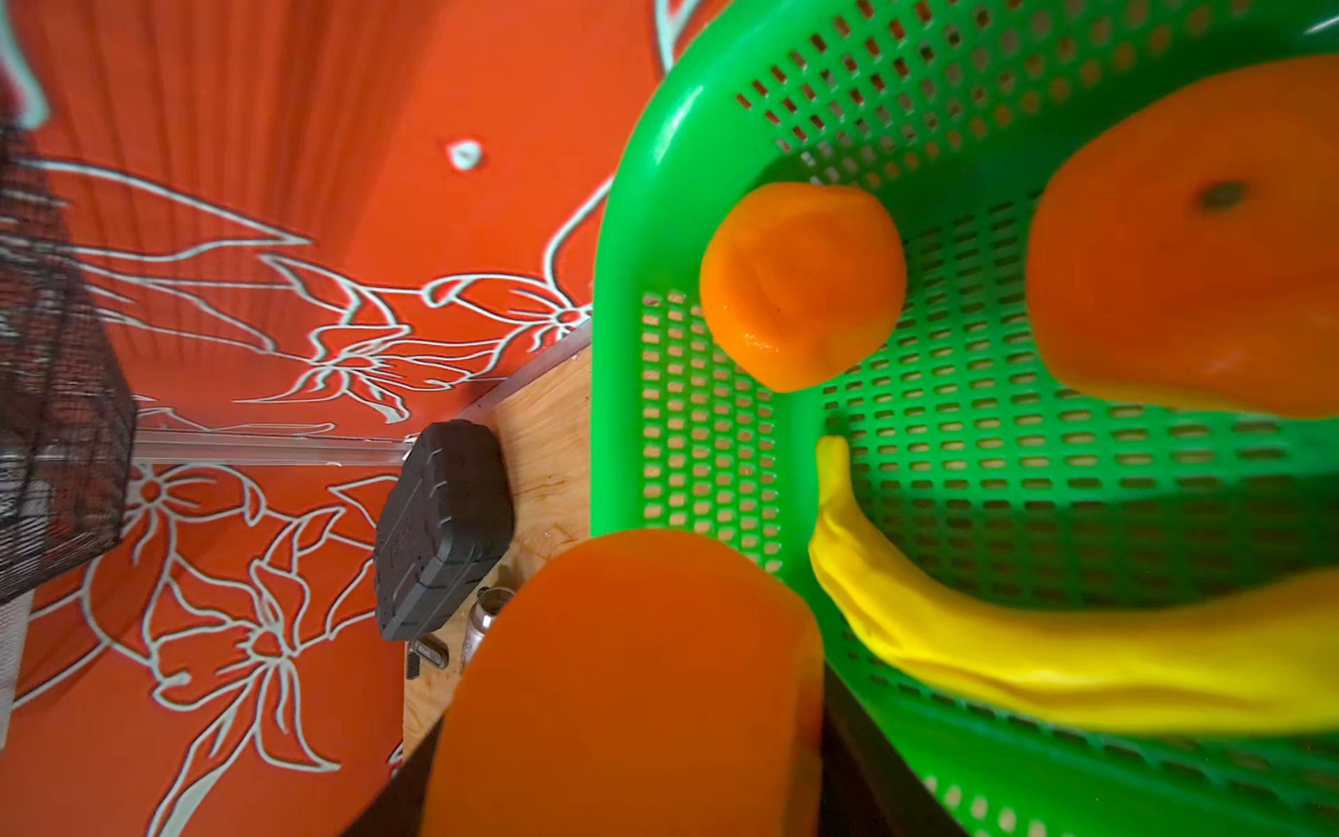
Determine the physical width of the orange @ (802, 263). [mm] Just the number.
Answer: 71
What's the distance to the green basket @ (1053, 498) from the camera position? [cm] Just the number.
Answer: 15.1
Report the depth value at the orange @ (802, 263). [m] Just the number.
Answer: 0.160
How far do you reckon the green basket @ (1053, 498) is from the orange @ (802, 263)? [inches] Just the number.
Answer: 4.2
